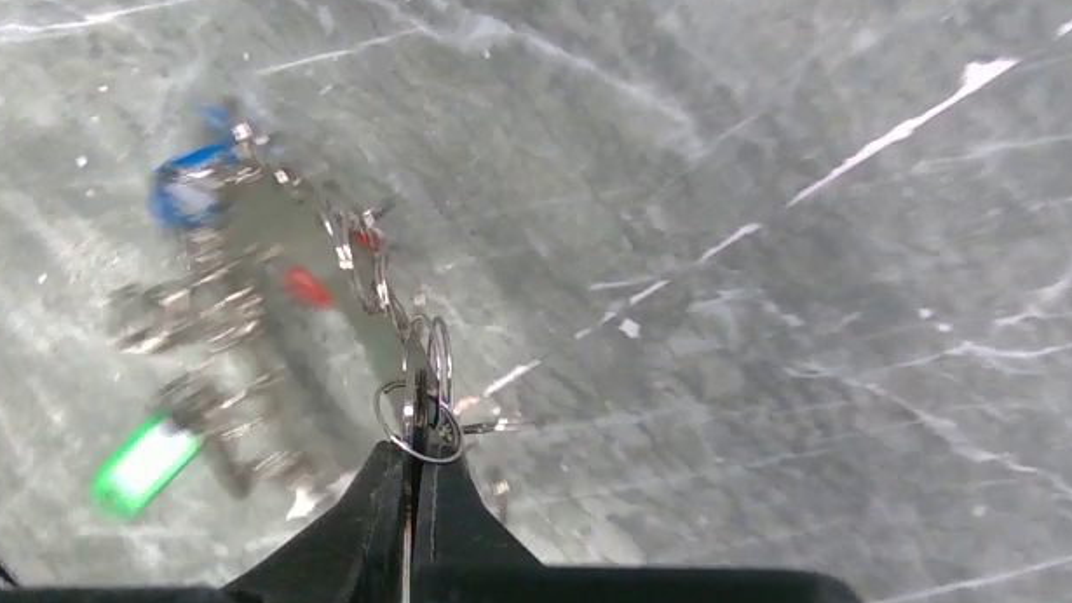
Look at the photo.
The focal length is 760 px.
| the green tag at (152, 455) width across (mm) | 22 |
